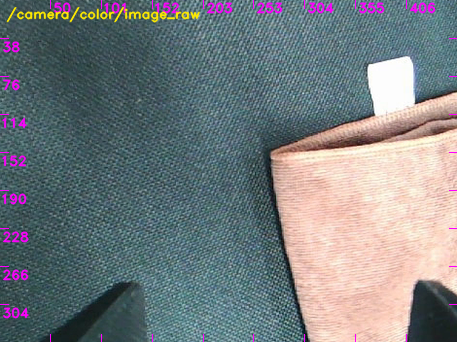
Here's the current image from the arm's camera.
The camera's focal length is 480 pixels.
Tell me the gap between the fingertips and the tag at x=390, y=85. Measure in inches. ~7 inches
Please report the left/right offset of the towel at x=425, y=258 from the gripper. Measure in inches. 3 inches to the right
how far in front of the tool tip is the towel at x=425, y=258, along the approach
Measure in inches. ~5 inches
